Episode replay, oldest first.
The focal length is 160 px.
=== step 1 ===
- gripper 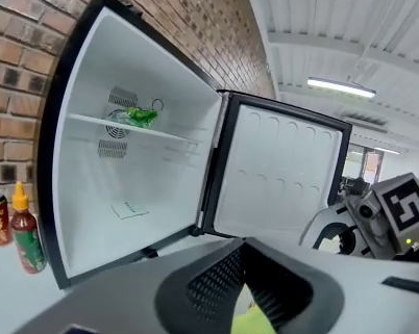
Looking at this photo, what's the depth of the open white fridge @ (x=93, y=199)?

41.2 centimetres.

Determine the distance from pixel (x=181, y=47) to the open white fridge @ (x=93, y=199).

73.0 centimetres.

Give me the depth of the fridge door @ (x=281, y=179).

42.6 centimetres.

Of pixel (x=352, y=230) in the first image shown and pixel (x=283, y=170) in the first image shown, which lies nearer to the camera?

Pixel (x=352, y=230) in the first image shown.

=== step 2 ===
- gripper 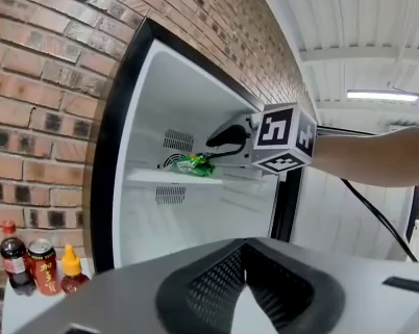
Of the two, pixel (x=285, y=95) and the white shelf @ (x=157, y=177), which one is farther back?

Pixel (x=285, y=95).

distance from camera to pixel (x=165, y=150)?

39.5 centimetres.

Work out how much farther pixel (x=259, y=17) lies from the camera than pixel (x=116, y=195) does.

63.6 centimetres.

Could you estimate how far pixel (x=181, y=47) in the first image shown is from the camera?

65.0 centimetres.

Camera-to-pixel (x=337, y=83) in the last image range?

186.0 centimetres.

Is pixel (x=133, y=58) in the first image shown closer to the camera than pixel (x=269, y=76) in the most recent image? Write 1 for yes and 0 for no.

1

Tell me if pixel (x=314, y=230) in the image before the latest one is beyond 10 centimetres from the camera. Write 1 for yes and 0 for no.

1

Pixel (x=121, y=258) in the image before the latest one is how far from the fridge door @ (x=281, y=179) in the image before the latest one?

44.9 centimetres.

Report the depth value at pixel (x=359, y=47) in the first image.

107.1 centimetres.

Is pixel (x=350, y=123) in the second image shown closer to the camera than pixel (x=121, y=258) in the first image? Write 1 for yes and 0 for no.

0

